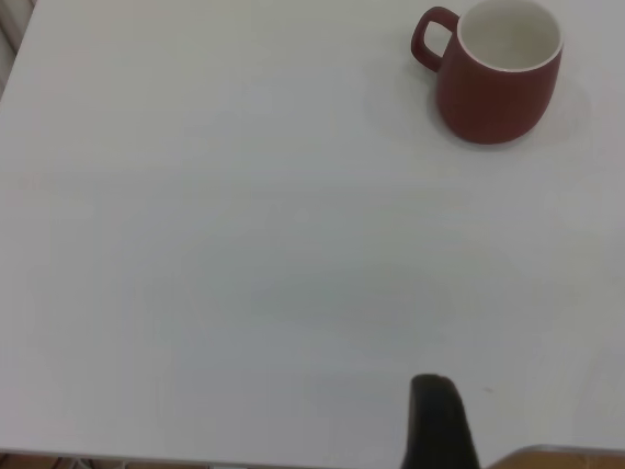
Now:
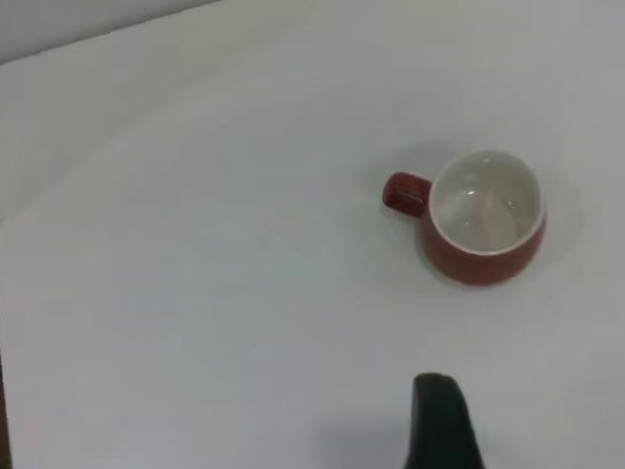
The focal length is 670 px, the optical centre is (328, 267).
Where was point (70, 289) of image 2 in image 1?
[96, 49]
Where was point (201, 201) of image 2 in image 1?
[244, 14]
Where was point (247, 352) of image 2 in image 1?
[243, 141]
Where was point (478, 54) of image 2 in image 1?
out of view
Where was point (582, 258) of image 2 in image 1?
[582, 146]
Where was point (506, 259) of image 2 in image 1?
[519, 78]
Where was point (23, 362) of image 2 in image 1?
[27, 93]
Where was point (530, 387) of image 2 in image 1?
[502, 235]
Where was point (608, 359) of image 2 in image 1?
[582, 231]
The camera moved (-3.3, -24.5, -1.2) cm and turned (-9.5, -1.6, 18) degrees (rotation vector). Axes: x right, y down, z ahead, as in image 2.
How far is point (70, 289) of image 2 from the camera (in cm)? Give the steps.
Match in image 1: (96, 49)
Lens distortion: small
Without the rotation = (96, 49) rotated by (9.5, 1.6, -18) degrees = (27, 10)
Parallax in y = 10 - 289 = -279 px
Pixels from centre = 10 - 267 = -257 px
Depth = (focal length · move down - pixels from centre · move ahead) / parallax = (670 · (-24.5) - (-257) · (-1.2)) / (-279) = (-16415 - 308.4) / (-279) = -16723.4 / (-279) = 59.9 cm
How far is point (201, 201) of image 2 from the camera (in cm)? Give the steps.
Match in image 1: (244, 14)
Lens distortion: small
Without the rotation = (244, 14) rotated by (9.5, 1.6, -18) degrees = (160, -79)
Parallax in y = -79 - 201 = -280 px
Pixels from centre = -79 - 267 = -346 px
Depth = (focal length · move down - pixels from centre · move ahead) / parallax = (670 · (-24.5) - (-346) · (-1.2)) / (-280) = (-16415 - 415.2) / (-280) = -16830.2 / (-280) = 60.1 cm
